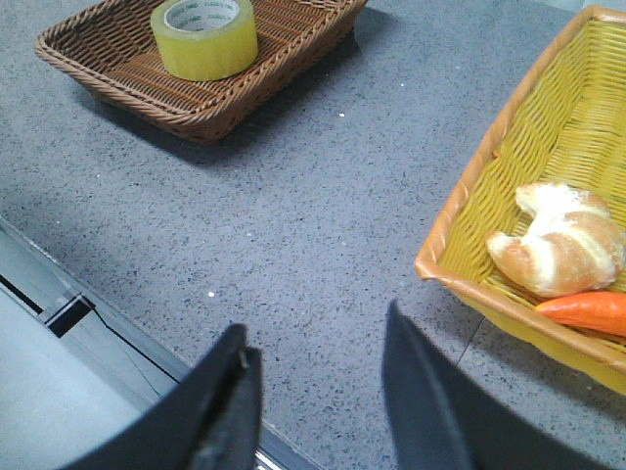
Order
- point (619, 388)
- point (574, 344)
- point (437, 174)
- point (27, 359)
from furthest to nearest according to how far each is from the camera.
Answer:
point (27, 359) → point (437, 174) → point (619, 388) → point (574, 344)

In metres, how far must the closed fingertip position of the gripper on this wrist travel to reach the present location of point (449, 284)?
0.18

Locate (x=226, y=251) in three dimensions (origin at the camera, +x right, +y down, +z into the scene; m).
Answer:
(-0.069, 0.023, 0.395)

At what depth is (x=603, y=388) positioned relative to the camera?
0.31 meters

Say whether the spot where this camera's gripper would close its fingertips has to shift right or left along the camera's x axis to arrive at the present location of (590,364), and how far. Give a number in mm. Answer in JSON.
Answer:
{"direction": "right", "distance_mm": 150}

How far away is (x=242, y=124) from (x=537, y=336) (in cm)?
34.4

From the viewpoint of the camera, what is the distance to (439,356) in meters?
0.09

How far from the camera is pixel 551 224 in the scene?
332 millimetres

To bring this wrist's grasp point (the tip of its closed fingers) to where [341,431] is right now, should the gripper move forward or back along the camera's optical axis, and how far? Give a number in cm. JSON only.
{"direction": "forward", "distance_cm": 18.5}

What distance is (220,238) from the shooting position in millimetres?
404

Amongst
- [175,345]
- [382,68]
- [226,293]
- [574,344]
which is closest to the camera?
[574,344]

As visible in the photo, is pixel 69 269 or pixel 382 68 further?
pixel 382 68

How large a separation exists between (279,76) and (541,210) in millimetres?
270

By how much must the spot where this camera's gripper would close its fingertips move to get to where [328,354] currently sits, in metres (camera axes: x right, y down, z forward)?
(0.010, 0.059, 0.217)

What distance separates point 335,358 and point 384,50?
1.303ft

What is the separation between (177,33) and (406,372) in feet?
1.60

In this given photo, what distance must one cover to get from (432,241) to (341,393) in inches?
4.55

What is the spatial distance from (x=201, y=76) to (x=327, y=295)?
0.29 m

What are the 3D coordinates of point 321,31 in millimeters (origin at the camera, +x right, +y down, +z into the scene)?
(11, -193, 487)

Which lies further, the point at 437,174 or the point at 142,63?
the point at 142,63

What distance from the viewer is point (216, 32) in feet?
1.62

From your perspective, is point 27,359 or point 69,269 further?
point 27,359

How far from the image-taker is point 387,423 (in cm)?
10.0

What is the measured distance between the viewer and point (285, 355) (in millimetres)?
334

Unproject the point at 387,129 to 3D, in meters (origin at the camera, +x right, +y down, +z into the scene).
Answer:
(0.079, -0.095, 0.487)

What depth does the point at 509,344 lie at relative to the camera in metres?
0.33

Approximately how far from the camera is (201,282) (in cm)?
37.6
